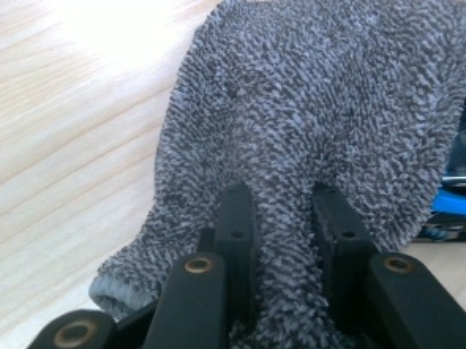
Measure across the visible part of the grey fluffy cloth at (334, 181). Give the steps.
Physical size ≈ 8.7 cm
Edge pixels: (168, 113), (426, 219)
Size in pixels = √((426 − 168)² + (219 − 113)²) = 279 px
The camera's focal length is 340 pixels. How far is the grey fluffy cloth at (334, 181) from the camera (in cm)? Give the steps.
Depth = focal length × physical size / size in pixels = 340 × 8.7 / 279 = 10.6 cm
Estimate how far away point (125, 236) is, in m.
0.126
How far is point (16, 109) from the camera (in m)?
0.142
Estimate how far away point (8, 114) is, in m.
0.141
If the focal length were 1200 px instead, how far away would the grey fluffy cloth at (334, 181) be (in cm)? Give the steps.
Depth = focal length × physical size / size in pixels = 1200 × 8.7 / 279 = 37.4 cm
